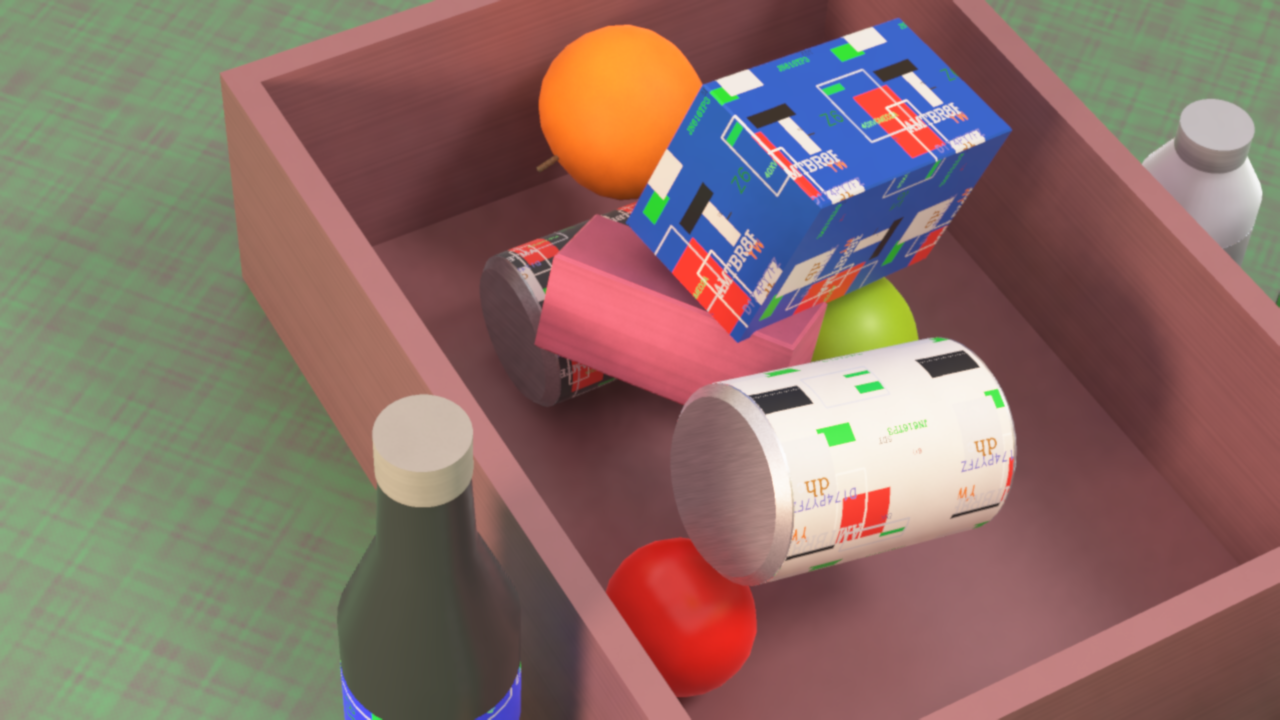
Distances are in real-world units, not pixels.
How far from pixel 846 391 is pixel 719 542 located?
0.07 metres

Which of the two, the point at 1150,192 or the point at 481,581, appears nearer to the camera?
the point at 481,581

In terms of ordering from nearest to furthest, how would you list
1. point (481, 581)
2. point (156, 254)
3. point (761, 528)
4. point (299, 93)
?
point (481, 581) < point (761, 528) < point (299, 93) < point (156, 254)

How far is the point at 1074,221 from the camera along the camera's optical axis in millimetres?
1062

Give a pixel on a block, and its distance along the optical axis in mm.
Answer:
[653, 320], 982 mm

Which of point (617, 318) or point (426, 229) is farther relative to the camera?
point (426, 229)

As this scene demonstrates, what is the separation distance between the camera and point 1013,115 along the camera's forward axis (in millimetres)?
1075

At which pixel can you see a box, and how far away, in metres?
[815,175], 0.927 metres

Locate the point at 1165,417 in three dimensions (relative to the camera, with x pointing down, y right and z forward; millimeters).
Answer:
(23, 213, 1054)

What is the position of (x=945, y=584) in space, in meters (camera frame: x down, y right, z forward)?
(0.089, 0.121, 1.032)

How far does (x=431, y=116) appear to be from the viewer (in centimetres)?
110.1

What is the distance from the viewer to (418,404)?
785 millimetres

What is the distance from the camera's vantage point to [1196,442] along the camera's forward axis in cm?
104.0

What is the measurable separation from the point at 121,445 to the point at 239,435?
4.8 centimetres

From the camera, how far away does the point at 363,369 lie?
1.01 meters

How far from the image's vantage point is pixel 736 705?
990mm

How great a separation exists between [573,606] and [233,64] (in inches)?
17.35

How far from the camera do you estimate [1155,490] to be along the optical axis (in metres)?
1.07

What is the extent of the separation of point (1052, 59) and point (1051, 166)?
0.19 metres
